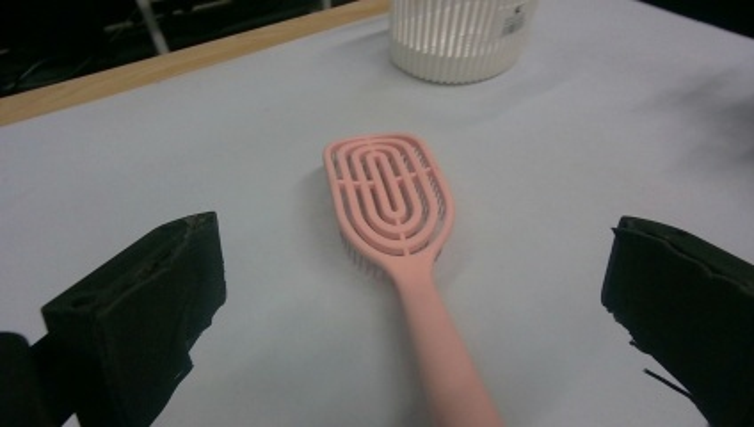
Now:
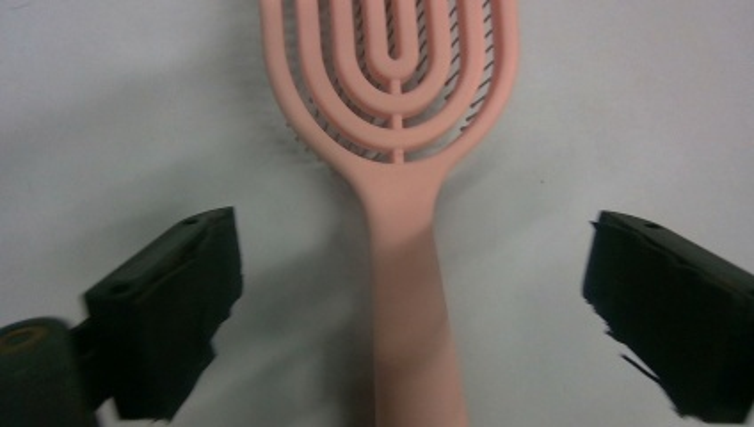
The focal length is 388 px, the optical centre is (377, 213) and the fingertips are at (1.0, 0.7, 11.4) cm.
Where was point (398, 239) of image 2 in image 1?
[416, 290]
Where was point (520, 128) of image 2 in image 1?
[478, 244]
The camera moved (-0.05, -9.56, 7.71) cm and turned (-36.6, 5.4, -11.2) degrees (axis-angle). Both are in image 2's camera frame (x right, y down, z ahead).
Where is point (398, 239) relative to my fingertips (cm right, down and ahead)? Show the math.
Same point in image 1: (416, 290)
Lens distortion: small
With the camera's turn undone = (416, 290) rotated by (36.6, -5.4, 11.2) degrees = (389, 34)
Shift in y = 34 - 239 = -205 px
Pixels from centre = 34 - 213 = -179 px
Depth = (focal length · move down - pixels from centre · move ahead) / shift = (388 · (-9.56) - (-179) · 7.71) / (-205) = (-3709.28 - (-1380.09)) / (-205) = -2329.19 / (-205) = 11.4 cm
Right of the camera = (x - centre x) · depth / focal length = (398 - 377) · 11.4 / 388 = 0.6 cm
Down from the camera = (y - centre y) · depth / focal length = (239 - 213) · 11.4 / 388 = 0.8 cm
Offset = (right, down, depth) - fingertips = (0.6, 0.8, 11.4) - (1.0, 0.7, 11.4) = (-0.4, 0.1, 0.0) cm
Between the fingers? yes
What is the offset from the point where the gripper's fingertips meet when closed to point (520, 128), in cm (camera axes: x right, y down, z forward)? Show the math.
Same point in image 1: (478, 244)
Lens distortion: small
With the camera's turn undone = (478, 244) rotated by (36.6, -5.4, 11.2) degrees = (469, -6)
Shift in y = -6 - 128 = -134 px
Pixels from centre = -6 - 213 = -219 px
Depth = (focal length · move down - pixels from centre · move ahead) / shift = (388 · (-9.56) - (-219) · 7.71) / (-134) = (-3709.28 - (-1688.49)) / (-134) = -2020.79 / (-134) = 15.1 cm
Right of the camera = (x - centre x) · depth / focal length = (520 - 377) · 15.1 / 388 = 5.6 cm
Down from the camera = (y - centre y) · depth / focal length = (128 - 213) · 15.1 / 388 = -3.3 cm
Offset = (right, down, depth) - fingertips = (5.6, -3.3, 15.1) - (1.0, 0.7, 11.4) = (4.6, -4.0, 3.7) cm
Between the fingers? no
